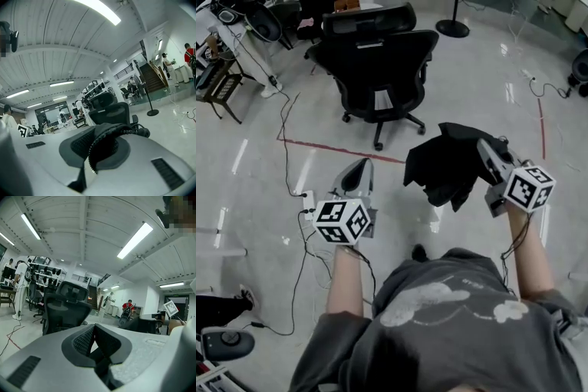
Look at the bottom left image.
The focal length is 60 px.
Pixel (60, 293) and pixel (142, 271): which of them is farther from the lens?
I think pixel (142, 271).
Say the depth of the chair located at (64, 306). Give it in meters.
0.52m, roughly.
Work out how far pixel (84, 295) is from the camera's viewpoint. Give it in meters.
0.61m from the camera.
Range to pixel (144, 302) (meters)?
Pixel (144, 302) sits about 2.42m away.
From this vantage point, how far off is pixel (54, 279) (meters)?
Roughly 1.91m.
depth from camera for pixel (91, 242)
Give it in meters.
About 1.62m.
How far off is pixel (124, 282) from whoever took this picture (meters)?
Its depth is about 4.17m.
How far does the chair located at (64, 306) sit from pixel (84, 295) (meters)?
Estimated: 0.23m.
